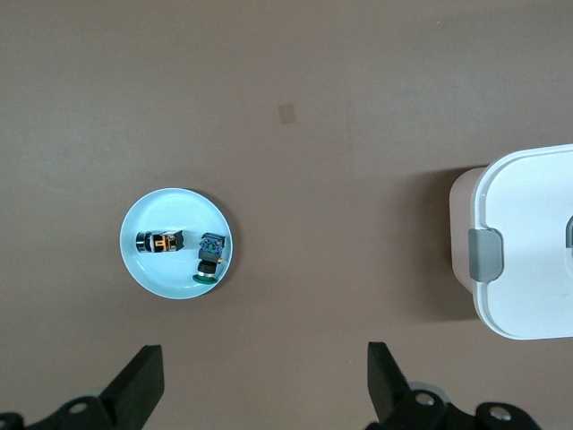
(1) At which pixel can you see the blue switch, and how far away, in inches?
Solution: This image doesn't seem to have a blue switch in it.
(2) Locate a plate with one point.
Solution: (148, 273)
